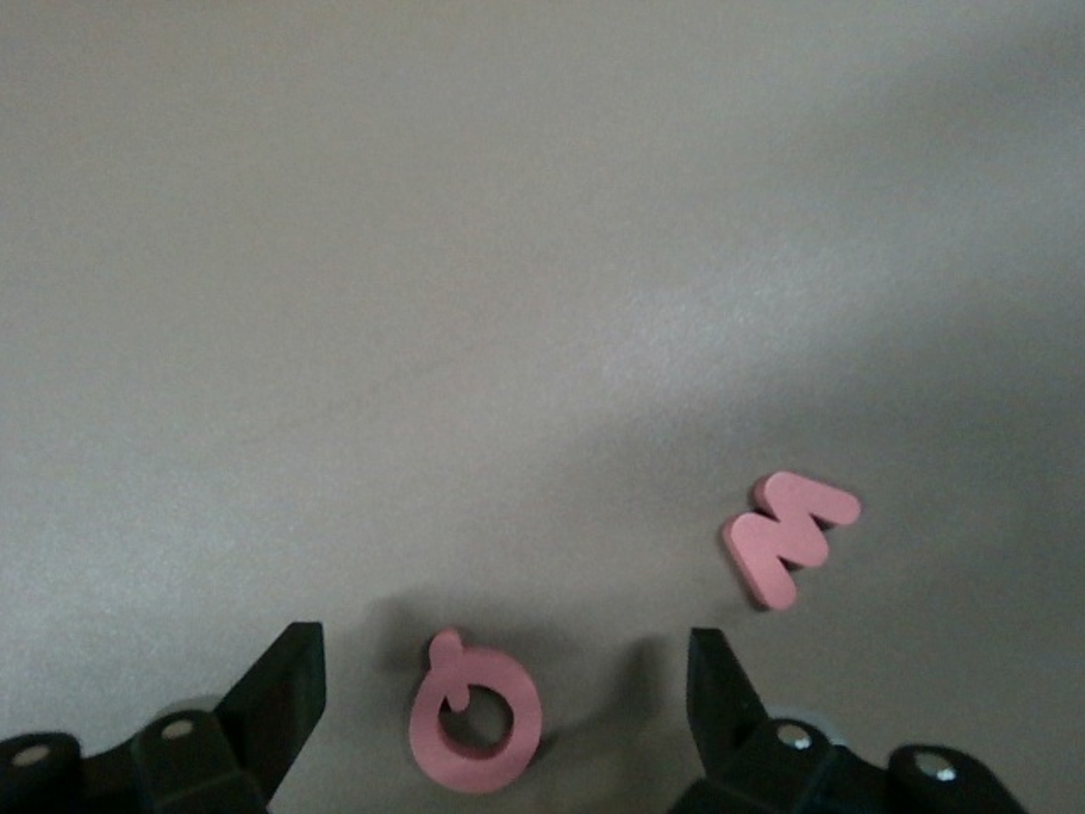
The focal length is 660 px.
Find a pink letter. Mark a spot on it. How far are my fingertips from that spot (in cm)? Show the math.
Where the fingertips would meet: at (506, 662), depth ≈ 16.4 cm
Pink letter: at (461, 767), depth ≈ 15.9 cm
Ahead = object depth − fingertip depth = 15.9 − 16.4 = -0.5 cm
Right of the fingertips ≈ -1.1 cm
Down from the fingertips ≈ 2.3 cm
Straight-line distance = √(ahead² + right² + down²) = √((-0.5)² + (-1.1)² + 2.3²) = 2.6 cm
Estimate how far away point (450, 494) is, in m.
0.174
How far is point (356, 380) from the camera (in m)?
0.176
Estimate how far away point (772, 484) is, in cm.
16.9
